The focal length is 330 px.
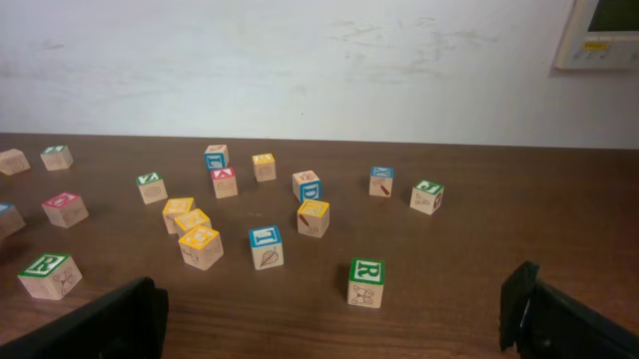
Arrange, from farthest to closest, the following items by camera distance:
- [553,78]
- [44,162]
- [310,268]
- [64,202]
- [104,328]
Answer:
1. [553,78]
2. [44,162]
3. [64,202]
4. [310,268]
5. [104,328]

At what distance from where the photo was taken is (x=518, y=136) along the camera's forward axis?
2.048 feet

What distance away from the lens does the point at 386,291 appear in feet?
1.02

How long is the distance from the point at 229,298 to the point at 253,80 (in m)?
0.42

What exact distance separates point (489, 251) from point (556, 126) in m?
0.41

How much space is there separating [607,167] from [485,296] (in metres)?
0.43

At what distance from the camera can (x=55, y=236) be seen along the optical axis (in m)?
0.39

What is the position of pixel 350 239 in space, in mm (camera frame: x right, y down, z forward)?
(40, 72, 382)

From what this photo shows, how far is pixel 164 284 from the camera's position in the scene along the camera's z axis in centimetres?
32.1

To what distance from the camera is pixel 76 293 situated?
31.2 centimetres

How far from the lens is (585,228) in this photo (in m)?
0.40

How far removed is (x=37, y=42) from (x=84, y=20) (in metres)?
0.11

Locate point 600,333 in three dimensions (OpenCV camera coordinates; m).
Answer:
(0.054, 0.029, 0.061)

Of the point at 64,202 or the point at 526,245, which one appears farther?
the point at 64,202

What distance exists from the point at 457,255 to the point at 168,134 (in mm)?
585

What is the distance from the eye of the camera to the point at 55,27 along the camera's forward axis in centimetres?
58.1

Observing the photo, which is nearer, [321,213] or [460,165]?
[321,213]

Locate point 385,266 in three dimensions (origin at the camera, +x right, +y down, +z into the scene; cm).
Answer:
(7.3, 9.3, 34.2)

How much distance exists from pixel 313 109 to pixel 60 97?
1.682 feet

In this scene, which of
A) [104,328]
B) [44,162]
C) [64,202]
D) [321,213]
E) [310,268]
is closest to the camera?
[104,328]

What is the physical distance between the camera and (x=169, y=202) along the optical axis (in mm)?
392

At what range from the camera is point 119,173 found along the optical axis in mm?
528

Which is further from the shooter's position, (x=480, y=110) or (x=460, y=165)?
(x=480, y=110)
